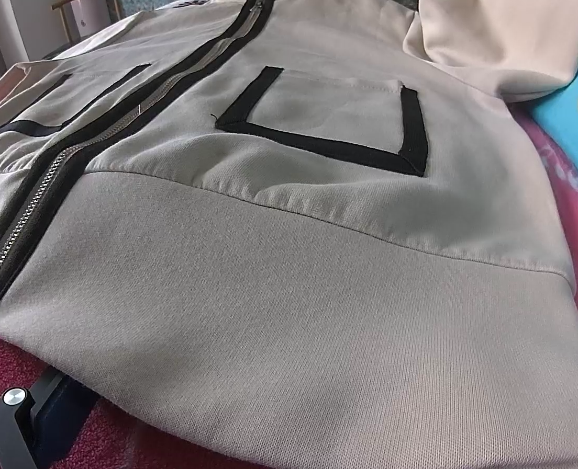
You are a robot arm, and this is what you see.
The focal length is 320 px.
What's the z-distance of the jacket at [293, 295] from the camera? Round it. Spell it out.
Ten centimetres.

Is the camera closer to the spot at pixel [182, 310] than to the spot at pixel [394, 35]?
Yes.

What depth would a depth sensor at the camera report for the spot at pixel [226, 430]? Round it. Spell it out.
Seven centimetres.

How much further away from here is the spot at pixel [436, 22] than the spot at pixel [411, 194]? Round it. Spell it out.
Twelve centimetres.

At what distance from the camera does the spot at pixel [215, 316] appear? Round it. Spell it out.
Nine centimetres.

